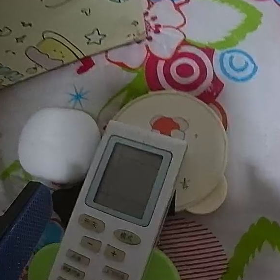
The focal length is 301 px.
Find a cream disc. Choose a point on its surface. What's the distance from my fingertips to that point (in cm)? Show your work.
Where the fingertips would meet: at (170, 184), depth ≈ 12.9 cm
Cream disc: at (195, 139), depth ≈ 17.4 cm
Forward = object depth − fingertip depth = 17.4 − 12.9 = 4.5 cm
Right of the fingertips ≈ 1.5 cm
Down from the fingertips ≈ -1.5 cm
Straight-line distance = √(forward² + right² + down²) = √(4.5² + 1.5² + (-1.5)²) = 5.0 cm
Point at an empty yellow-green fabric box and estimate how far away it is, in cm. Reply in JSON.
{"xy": [0, 12], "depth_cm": 14.3}
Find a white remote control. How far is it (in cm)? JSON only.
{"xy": [117, 222], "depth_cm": 13.6}
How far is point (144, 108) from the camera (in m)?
0.184
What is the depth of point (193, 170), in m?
0.167
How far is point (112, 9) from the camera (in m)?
0.177
